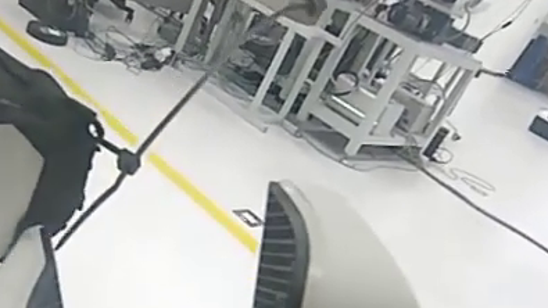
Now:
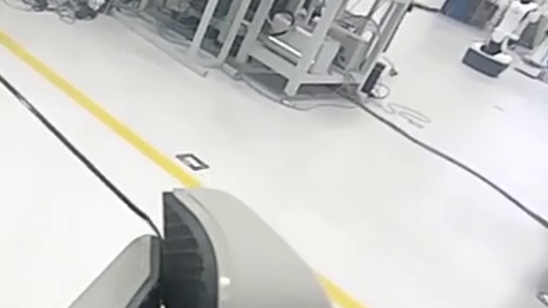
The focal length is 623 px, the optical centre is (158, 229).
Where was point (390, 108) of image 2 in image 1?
[452, 174]
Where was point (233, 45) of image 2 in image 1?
[295, 102]
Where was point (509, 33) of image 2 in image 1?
out of view
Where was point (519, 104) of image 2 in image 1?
out of view
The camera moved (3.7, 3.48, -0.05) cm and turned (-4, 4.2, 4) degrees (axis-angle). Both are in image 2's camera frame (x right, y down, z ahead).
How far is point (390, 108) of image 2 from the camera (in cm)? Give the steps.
Same point in image 1: (452, 174)
Lens distortion: small
With the camera's turn undone = (452, 174) rotated by (4, -4.2, -4) degrees = (395, 114)
Shift in y = 114 - 108 = 6 px, too small to triangulate
Estimated depth ≈ 467.2 cm
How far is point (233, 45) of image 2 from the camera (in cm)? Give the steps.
Same point in image 1: (295, 102)
Lens distortion: small
With the camera's turn undone = (295, 102) rotated by (4, -4.2, -4) degrees = (239, 50)
Shift in x = 239 - 233 = 6 px, too small to triangulate
Estimated depth ≈ 421.4 cm
